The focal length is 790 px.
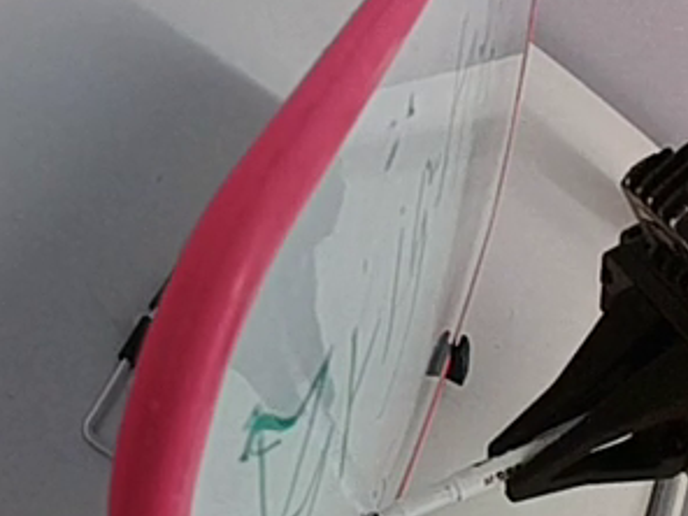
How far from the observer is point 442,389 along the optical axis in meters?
0.459

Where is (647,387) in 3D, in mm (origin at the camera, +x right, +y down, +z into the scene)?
(107, 44, 263)

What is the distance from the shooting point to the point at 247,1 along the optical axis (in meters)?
0.618

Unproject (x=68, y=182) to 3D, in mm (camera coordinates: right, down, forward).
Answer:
(-155, -43, 426)

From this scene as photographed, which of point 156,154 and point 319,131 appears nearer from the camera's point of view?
point 319,131

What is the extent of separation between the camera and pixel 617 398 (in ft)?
0.871

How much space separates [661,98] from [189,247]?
2.795 feet

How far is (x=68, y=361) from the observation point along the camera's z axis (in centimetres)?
36.1

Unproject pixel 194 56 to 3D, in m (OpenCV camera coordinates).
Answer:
(-0.104, -0.144, 0.544)

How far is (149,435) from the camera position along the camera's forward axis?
0.192ft

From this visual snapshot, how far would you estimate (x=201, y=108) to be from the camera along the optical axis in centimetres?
51.3

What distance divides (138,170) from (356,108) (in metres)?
0.395

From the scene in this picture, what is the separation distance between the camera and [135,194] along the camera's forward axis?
1.455 ft

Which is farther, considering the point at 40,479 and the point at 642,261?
the point at 40,479

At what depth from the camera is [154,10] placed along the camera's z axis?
559 mm

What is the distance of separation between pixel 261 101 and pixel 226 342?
499 mm

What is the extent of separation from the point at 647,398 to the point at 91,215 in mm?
301

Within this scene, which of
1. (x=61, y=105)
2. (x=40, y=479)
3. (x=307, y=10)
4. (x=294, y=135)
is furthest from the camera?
(x=307, y=10)

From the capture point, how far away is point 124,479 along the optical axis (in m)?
0.059

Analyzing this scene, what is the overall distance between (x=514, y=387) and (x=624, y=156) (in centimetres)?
35.2

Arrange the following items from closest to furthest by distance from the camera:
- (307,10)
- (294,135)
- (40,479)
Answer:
(294,135), (40,479), (307,10)

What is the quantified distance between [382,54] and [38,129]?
1.318 ft

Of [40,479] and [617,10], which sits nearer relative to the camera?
[40,479]
